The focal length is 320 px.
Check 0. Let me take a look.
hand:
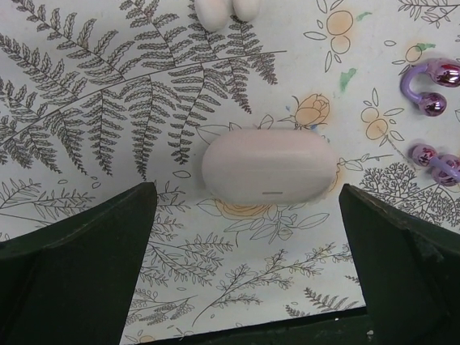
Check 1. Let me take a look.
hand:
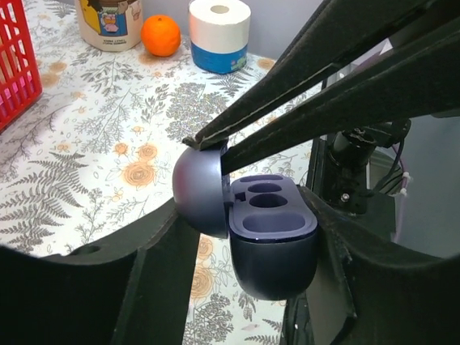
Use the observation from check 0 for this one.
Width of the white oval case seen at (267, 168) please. about 1.5 inches
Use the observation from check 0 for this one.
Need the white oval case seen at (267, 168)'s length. about 2.6 inches
